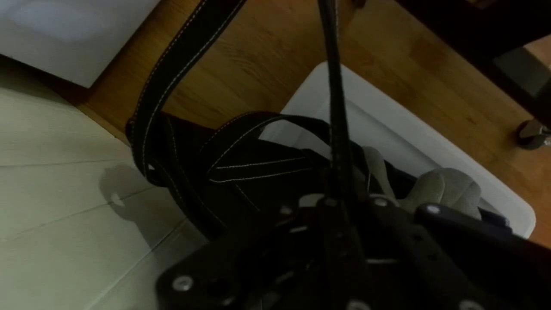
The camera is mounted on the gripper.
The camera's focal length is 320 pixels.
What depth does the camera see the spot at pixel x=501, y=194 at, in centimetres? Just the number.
65.3
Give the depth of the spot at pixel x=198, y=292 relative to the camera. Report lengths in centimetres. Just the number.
8.2
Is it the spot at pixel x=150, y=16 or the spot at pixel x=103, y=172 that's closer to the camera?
spot at pixel x=103, y=172
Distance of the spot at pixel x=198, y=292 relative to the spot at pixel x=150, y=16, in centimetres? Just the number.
80.9
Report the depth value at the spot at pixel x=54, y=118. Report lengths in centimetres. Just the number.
56.2
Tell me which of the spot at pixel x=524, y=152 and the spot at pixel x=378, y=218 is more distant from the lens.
spot at pixel x=524, y=152
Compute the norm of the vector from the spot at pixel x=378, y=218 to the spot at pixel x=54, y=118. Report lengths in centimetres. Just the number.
62.8
